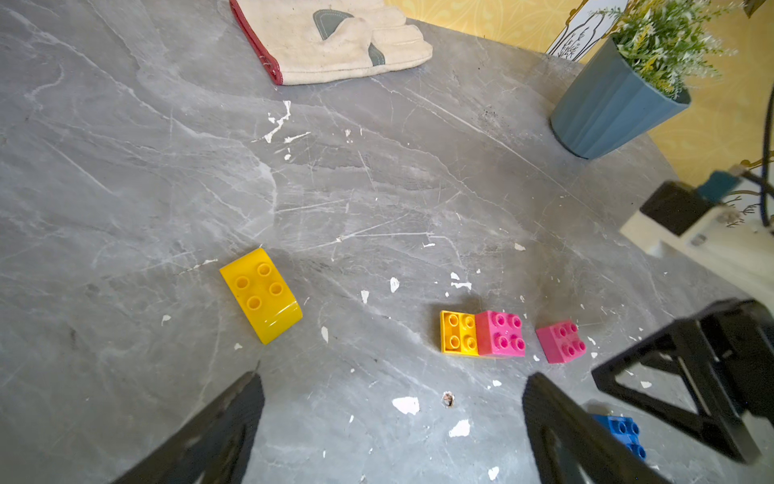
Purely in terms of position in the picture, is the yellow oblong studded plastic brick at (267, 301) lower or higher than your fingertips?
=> The yellow oblong studded plastic brick at (267, 301) is higher in the picture.
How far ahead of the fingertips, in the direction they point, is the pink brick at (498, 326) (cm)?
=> 10.1 cm more.
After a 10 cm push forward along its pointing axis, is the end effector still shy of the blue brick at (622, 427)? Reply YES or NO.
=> NO.
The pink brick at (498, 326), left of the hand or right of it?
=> From what I can see, right.
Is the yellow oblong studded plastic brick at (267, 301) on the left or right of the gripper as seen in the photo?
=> The yellow oblong studded plastic brick at (267, 301)? left.
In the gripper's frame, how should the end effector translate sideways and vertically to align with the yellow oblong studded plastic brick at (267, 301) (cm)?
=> Shift 8.6 cm left and 3.8 cm down.
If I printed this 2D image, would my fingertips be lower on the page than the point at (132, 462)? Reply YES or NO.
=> NO.
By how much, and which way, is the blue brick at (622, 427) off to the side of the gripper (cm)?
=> That's 19.4 cm right.
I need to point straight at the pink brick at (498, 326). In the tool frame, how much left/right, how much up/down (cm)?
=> Move 8.8 cm right and 7.3 cm down.
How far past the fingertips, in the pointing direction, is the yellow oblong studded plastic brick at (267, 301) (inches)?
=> I'd say 3.5 in.
